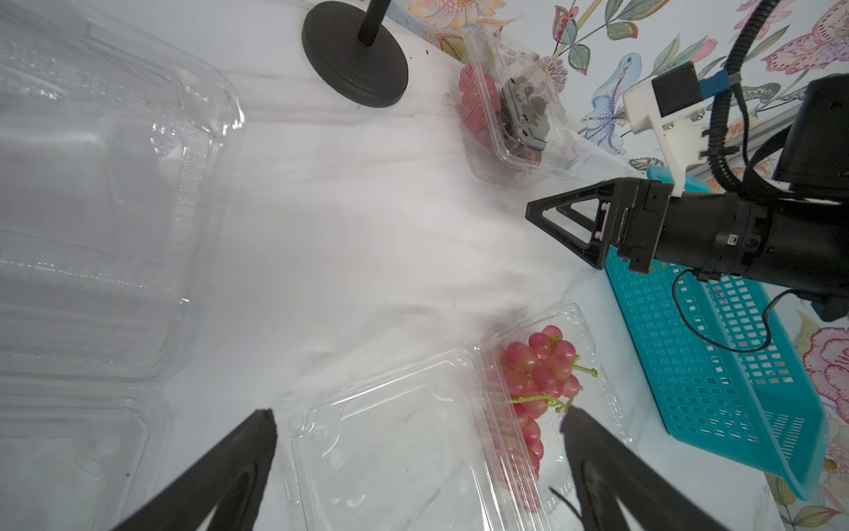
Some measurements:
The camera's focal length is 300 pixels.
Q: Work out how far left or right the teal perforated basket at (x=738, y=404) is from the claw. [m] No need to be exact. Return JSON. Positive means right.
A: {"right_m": 0.33}
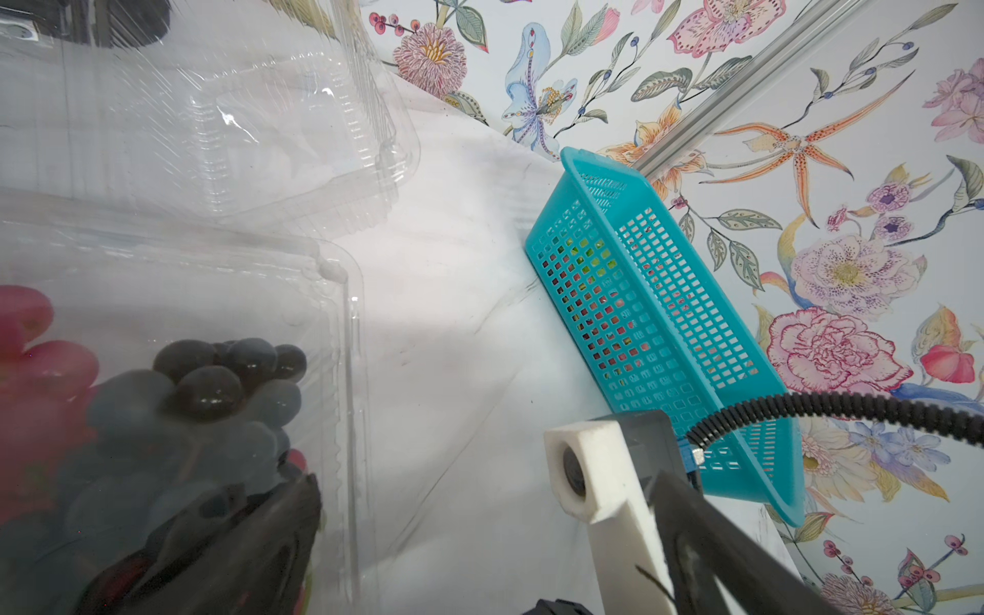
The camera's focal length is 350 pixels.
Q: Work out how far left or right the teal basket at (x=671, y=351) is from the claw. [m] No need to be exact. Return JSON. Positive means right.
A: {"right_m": 0.15}
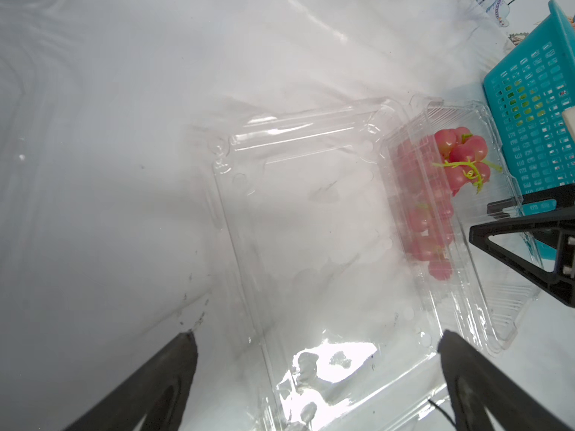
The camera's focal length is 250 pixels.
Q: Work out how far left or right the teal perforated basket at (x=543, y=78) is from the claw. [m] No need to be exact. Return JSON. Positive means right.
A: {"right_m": 0.30}
